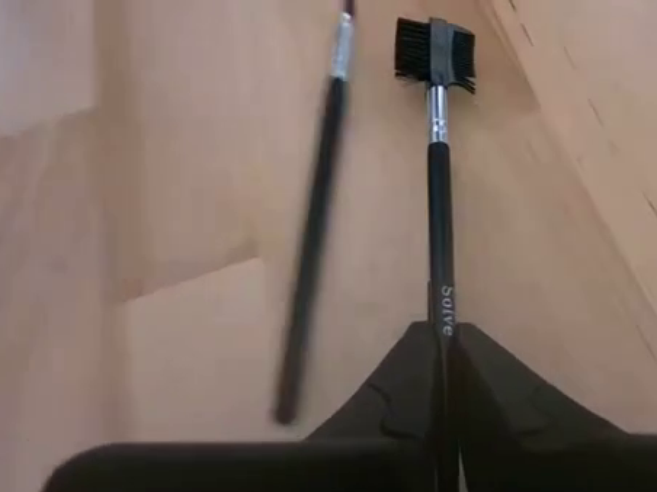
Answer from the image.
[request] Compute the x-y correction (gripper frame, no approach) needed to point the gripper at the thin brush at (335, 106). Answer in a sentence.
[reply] Aligning the claw with the thin brush at (335, 106) in the tool frame takes 0.031 m to the left and 0.050 m up.
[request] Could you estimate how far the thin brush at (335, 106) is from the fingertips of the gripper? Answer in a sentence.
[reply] The thin brush at (335, 106) lies roughly 0.088 m from the fingertips.
